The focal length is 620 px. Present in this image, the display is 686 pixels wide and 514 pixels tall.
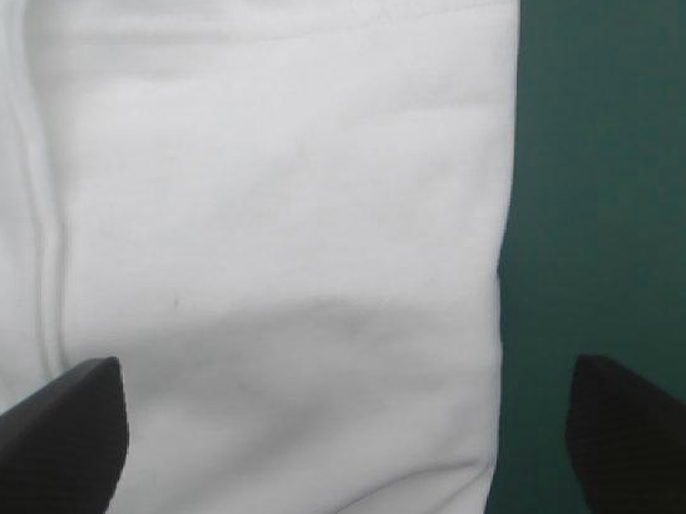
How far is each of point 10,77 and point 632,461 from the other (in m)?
0.23

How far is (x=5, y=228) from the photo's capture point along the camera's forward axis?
23.1 centimetres

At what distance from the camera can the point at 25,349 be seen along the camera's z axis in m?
0.24

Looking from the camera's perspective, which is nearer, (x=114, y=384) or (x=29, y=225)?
(x=114, y=384)

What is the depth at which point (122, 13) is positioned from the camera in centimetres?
22.2

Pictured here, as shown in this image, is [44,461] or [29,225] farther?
[29,225]

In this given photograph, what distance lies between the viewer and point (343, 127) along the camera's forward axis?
221 mm

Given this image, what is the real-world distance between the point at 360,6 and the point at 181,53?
0.220ft

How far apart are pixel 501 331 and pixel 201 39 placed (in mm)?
152

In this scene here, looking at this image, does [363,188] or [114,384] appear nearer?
[114,384]

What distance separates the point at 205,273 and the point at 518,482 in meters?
0.14

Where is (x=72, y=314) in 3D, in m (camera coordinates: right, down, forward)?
(-0.101, 0.021, 0.233)

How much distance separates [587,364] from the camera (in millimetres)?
115

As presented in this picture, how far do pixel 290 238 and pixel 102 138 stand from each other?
79 millimetres

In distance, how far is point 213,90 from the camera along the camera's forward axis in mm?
224

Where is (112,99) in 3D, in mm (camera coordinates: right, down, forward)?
(-85, -58, 227)

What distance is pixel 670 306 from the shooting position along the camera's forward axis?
221 mm

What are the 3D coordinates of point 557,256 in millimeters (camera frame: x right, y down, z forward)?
(76, 0, 221)

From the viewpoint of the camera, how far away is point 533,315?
0.734 ft

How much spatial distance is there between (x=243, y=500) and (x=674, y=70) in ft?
0.71

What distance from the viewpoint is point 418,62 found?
0.22 metres
